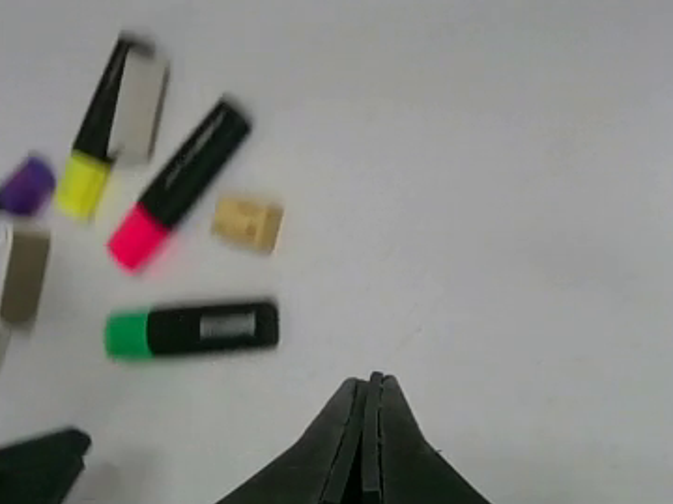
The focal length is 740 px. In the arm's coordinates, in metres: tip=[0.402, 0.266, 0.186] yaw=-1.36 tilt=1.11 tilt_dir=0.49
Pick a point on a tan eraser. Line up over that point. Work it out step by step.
Tan eraser: at (247, 221)
Going straight down, the gripper lands at: (584, 400)
Gap right in the picture ≈ -0.151 m
Gap up in the picture ≈ 0.089 m
Picture right, in the arm's axes = (cos(yaw), sin(yaw)) = (cos(-1.36), sin(-1.36)) = (0.209, -0.978)
Picture up, in the arm's axes = (-sin(yaw), cos(yaw)) = (0.978, 0.209)
Move = gap right × picture right + gap up × picture up = -0.151 × (0.209, -0.978) + 0.089 × (0.978, 0.209) = (0.055, 0.166) m
New position = tip + move = (0.402, 0.266) + (0.055, 0.166) = (0.457, 0.432) m
Distance to move = √(0.055² + 0.166²) = 0.175 m
Lined up already (within 0.02 m)? 0.175 ≥ 0.02, so no
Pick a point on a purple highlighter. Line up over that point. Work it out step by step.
Purple highlighter: at (27, 189)
Going straight down, the gripper lands at: (584, 400)
Gap right in the picture ≈ -0.315 m
Gap up in the picture ≈ 0.130 m
Picture right, in the arm's axes = (cos(yaw), sin(yaw)) = (cos(-1.36), sin(-1.36)) = (0.209, -0.978)
Picture up, in the arm's axes = (-sin(yaw), cos(yaw)) = (0.978, 0.209)
Move = gap right × picture right + gap up × picture up = -0.315 × (0.209, -0.978) + 0.130 × (0.978, 0.209) = (0.061, 0.335) m
New position = tip + move = (0.402, 0.266) + (0.061, 0.335) = (0.463, 0.601) m
Distance to move = √(0.061² + 0.335²) = 0.341 m
Lined up already (within 0.02 m)? 0.341 ≥ 0.02, so no
